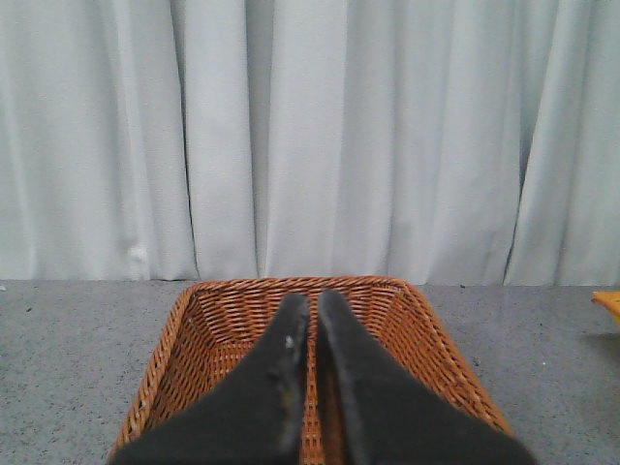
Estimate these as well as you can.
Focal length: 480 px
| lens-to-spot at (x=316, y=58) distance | 23 inches. |
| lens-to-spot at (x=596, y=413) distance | 17 inches. |
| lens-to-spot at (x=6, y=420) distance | 16 inches. |
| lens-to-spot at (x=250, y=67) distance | 23 inches. |
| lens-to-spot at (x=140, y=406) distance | 13 inches. |
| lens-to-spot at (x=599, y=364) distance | 20 inches. |
